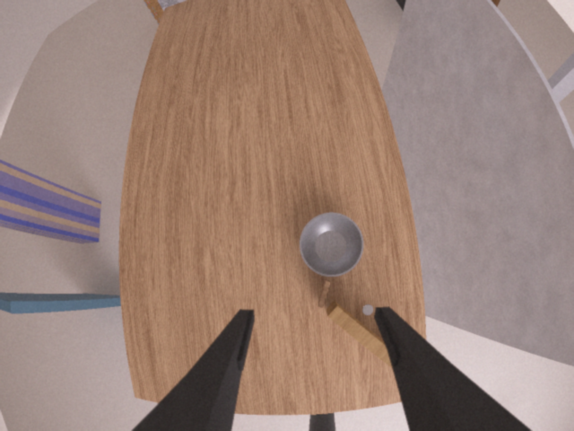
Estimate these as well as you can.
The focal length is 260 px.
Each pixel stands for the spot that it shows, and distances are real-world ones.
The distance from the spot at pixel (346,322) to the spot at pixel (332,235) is 161mm.
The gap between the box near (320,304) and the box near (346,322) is 12mm.
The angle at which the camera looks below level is 76°.
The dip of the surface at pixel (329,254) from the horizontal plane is 0°.
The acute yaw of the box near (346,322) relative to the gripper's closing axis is 41°.
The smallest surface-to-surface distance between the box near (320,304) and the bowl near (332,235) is 6mm.
